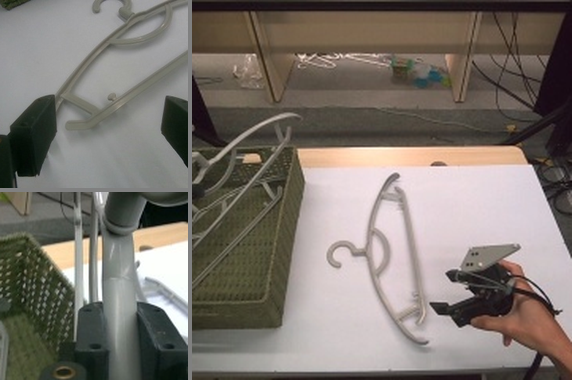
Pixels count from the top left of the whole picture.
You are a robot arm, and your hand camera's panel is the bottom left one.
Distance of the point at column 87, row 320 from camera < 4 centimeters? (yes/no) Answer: No
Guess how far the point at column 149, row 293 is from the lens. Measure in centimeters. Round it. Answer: 53 centimeters or so.
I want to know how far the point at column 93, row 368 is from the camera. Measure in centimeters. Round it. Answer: Estimated at 8 centimeters.
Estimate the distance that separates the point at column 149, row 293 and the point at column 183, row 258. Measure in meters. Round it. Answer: My estimate is 0.17 meters.
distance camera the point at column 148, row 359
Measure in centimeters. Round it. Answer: Depth: 8 centimeters.
